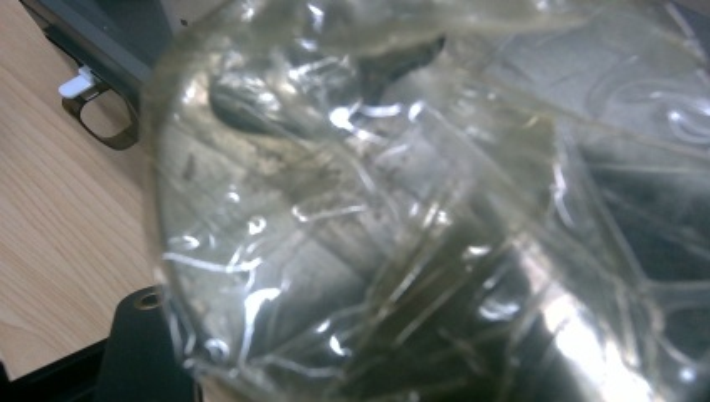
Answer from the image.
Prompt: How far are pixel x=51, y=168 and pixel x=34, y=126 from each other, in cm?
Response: 5.0 cm

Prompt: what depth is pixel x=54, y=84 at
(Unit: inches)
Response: 13.2 in

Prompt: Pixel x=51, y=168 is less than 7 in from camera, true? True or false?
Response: False

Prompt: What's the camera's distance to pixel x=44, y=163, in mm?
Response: 297 mm

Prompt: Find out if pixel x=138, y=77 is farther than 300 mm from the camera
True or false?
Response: False

